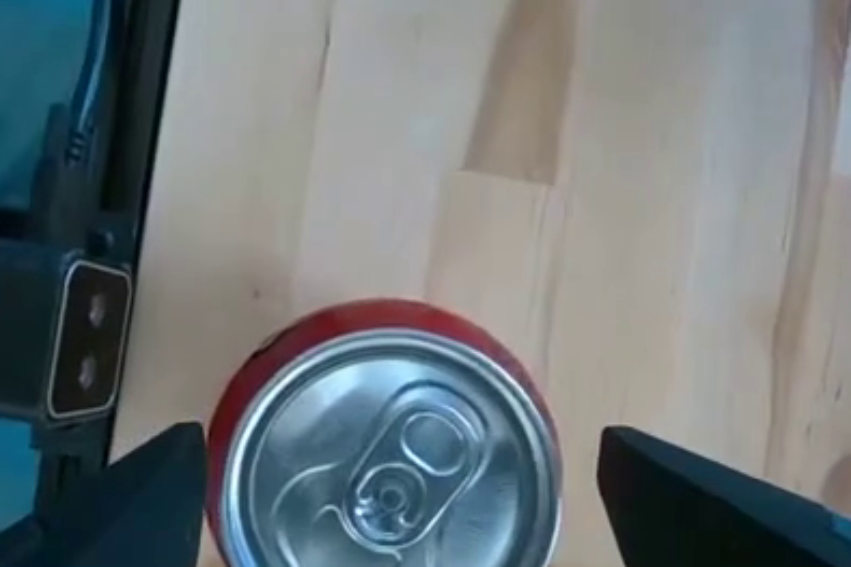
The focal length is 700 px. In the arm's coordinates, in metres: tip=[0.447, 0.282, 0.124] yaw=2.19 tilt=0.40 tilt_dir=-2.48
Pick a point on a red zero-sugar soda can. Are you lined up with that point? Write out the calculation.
Red zero-sugar soda can: at (384, 481)
Where the gripper would land: (419, 451)
Error right in the picture ≈ -0.006 m
Error up in the picture ≈ -0.005 m
Picture right, in the arm's axes = (cos(yaw), sin(yaw)) = (cos(2.19), sin(2.19)) = (-0.580, 0.814)
Picture up, in the arm's axes = (-sin(yaw), cos(yaw)) = (-0.814, -0.580)
Move = error right · picture right + error up · picture up = -0.006 · (-0.580, 0.814) + (-0.005) · (-0.814, -0.580) = (0.008, -0.002) m
New position = tip + move = (0.447, 0.282) + (0.008, -0.002) = (0.455, 0.280) m
Distance to move = √(0.008² + (-0.002)²) = 0.008 m
Lined up (within 0.02 m)? 0.008 < 0.02, so yes
